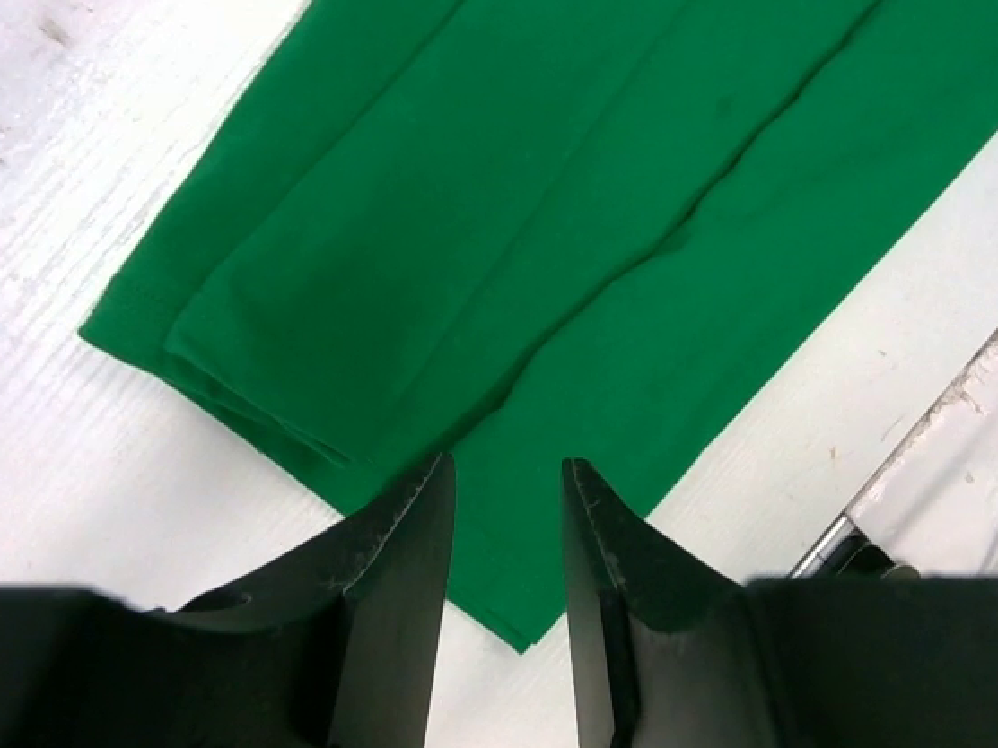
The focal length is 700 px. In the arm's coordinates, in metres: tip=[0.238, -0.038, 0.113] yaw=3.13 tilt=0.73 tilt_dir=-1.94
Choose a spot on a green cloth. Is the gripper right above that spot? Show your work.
Green cloth: pixel (534, 201)
Going straight down, the gripper lands at: (433, 384)
Offset right in the picture ≈ 0.034 m
Offset up in the picture ≈ 0.060 m
Picture right, in the arm's axes = (cos(yaw), sin(yaw)) = (cos(3.13), sin(3.13)) = (-1.000, 0.012)
Picture up, in the arm's axes = (-sin(yaw), cos(yaw)) = (-0.012, -1.000)
Move = offset right × picture right + offset up × picture up = 0.034 × (-1.000, 0.012) + 0.060 × (-0.012, -1.000) = (-0.035, -0.060) m
Goal = tip + move = (0.238, -0.038) + (-0.035, -0.060) = (0.203, -0.098) m
Length of the move = √((-0.035)² + (-0.060)²) = 0.069 m
Lined up (within 0.02 m)? 0.069 ≥ 0.02, so no
